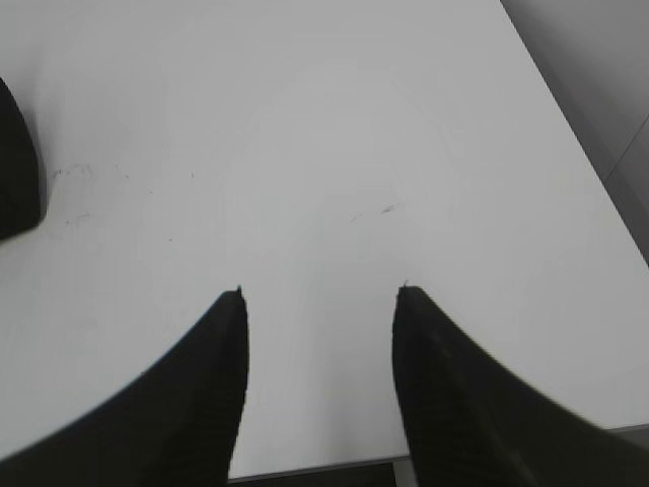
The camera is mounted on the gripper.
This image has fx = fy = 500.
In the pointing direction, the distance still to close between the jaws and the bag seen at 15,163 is 287 millimetres.
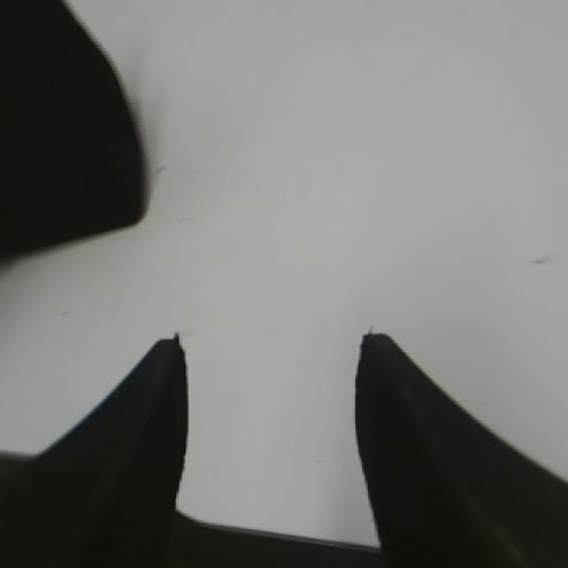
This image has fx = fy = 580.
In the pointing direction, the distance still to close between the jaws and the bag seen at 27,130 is 283 millimetres.
